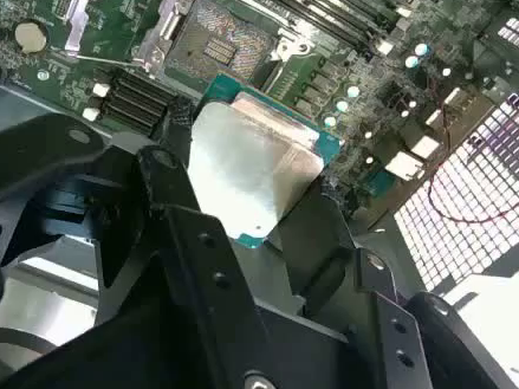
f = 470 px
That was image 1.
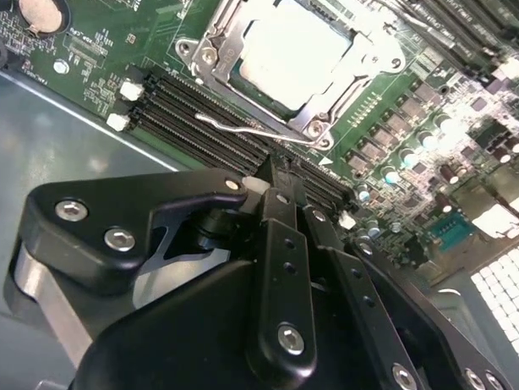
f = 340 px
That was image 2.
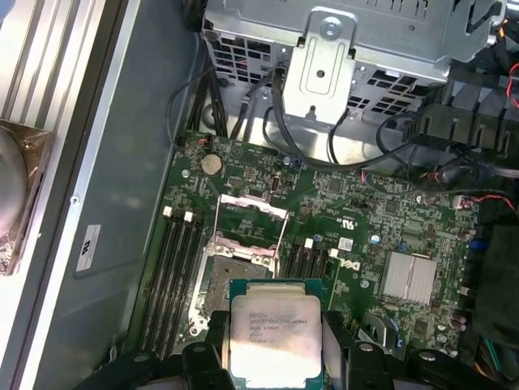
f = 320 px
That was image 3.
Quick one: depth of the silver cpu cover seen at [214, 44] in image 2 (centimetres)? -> 16.5 centimetres
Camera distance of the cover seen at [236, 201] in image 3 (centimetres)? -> 31.6 centimetres
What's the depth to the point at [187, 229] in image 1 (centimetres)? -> 8.5 centimetres
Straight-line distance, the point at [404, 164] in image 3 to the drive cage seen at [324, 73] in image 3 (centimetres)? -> 13.0 centimetres
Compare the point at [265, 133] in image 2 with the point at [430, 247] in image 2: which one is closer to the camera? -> the point at [265, 133] in image 2
